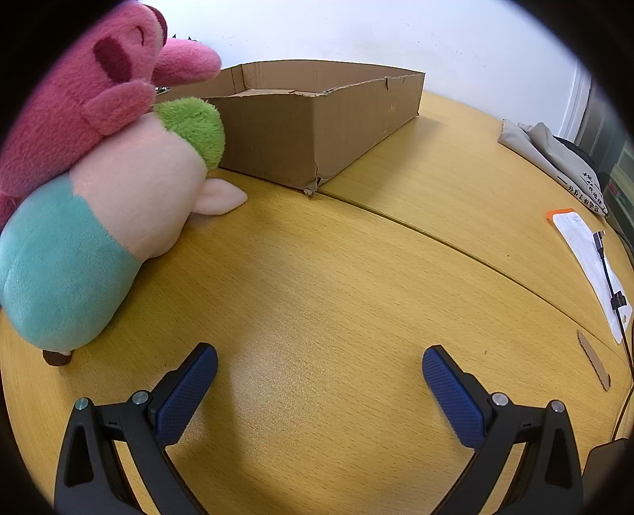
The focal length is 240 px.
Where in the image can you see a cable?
(600, 244)

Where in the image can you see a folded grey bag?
(555, 158)

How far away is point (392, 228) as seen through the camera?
0.166 m

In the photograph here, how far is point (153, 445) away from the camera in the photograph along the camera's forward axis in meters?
0.042

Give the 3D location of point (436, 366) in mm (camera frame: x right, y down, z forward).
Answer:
(50, 39, 89)

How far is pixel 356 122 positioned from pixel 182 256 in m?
0.179

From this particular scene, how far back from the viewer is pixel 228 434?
8.8 centimetres

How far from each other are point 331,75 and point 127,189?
45.7 centimetres

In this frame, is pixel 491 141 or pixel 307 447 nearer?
pixel 307 447

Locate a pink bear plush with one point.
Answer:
[79,94]

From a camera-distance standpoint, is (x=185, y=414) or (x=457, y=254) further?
(x=457, y=254)

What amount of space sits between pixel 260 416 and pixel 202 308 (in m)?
0.068

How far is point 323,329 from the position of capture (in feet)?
0.398

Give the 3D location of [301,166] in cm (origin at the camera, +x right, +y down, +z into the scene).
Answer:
(-1.3, -8.2, 17.5)

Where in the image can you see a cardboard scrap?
[592,361]

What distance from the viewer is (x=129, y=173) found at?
8.8 cm

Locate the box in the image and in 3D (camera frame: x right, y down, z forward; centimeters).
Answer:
(317, 118), at (-0.1, -10.3, 13.9)

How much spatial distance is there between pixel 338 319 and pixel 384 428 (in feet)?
0.197

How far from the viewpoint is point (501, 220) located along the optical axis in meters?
0.179

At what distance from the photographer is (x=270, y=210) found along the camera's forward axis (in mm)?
177

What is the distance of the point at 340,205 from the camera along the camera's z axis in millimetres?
181

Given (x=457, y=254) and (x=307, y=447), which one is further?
(x=457, y=254)
